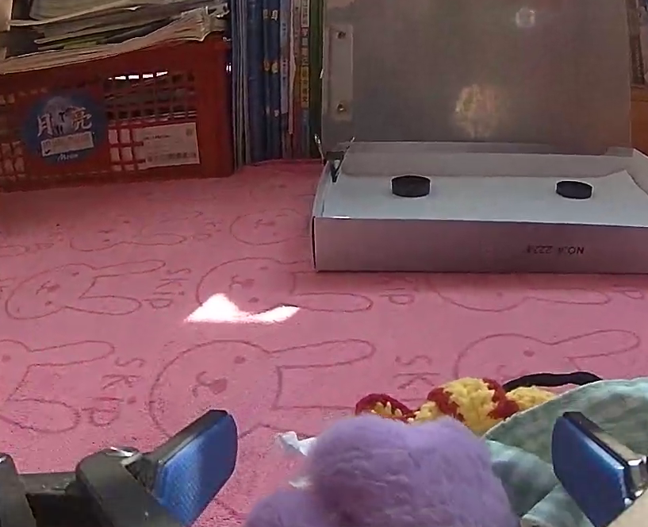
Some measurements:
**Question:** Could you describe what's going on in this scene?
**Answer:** A gripper with two blue-padded fingers is reaching over a pink cloth printed with rabbit outlines, with a fluffy object and some crocheted and fabric items close by. Behind them sits an open white box holding two dark round pieces, next to a plastic basket piled with papers and a row of upright books.

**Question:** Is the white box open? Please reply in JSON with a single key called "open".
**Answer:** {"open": true}

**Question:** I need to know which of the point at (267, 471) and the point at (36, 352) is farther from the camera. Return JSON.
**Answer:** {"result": "point at (36, 352)"}

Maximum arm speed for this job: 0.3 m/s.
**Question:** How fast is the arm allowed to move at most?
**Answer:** At most 0.3 m/s

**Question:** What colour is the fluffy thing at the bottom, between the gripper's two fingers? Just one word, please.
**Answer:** Purple

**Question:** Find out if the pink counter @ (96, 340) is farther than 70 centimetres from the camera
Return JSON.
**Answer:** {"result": false}

